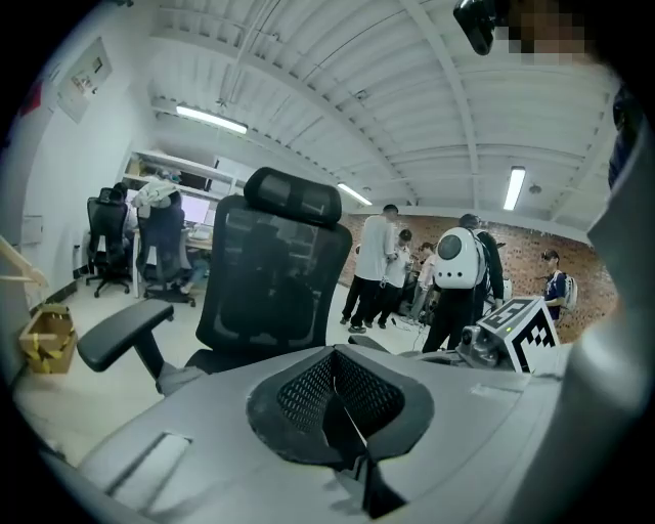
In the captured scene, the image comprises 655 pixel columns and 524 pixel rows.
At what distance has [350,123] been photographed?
1.69 metres

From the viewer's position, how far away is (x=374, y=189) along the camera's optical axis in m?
3.64

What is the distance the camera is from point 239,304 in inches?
17.61

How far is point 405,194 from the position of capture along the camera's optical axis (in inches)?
122.30

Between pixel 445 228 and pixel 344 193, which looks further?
pixel 344 193

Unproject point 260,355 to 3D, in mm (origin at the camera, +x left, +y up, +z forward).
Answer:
(250, -320, 473)

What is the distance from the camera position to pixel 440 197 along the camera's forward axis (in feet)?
9.59

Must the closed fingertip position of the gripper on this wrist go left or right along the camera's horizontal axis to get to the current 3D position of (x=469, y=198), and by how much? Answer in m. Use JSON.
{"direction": "right", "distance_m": 2.900}

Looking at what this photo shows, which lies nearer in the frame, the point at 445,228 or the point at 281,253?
the point at 281,253

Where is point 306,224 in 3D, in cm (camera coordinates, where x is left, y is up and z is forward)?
(8.7, 14.2, 52.7)

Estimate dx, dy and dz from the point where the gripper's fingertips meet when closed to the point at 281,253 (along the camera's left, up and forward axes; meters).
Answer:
(0.171, 0.093, 0.387)

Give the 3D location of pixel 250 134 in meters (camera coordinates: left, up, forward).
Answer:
(1.456, 2.354, 2.097)

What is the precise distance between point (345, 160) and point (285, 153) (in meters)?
1.20

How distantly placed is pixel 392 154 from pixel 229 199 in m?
2.75

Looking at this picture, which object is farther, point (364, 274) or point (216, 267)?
point (364, 274)

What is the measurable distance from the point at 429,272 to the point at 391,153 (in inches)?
85.96

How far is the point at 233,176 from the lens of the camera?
210.2 centimetres

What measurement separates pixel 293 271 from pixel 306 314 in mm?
160

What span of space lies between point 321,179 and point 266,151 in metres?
1.38

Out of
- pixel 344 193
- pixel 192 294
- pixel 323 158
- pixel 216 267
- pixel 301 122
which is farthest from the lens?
pixel 344 193

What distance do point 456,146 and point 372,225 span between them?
1764mm

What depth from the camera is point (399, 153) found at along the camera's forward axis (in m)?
2.09

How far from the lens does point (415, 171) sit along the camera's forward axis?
2426 mm

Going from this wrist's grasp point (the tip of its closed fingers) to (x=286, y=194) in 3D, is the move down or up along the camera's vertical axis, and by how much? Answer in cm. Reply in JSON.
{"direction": "up", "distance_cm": 29.2}

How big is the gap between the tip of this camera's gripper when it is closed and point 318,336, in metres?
0.49

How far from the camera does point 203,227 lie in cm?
164.4

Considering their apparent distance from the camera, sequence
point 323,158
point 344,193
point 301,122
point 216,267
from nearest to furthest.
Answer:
1. point 216,267
2. point 301,122
3. point 323,158
4. point 344,193
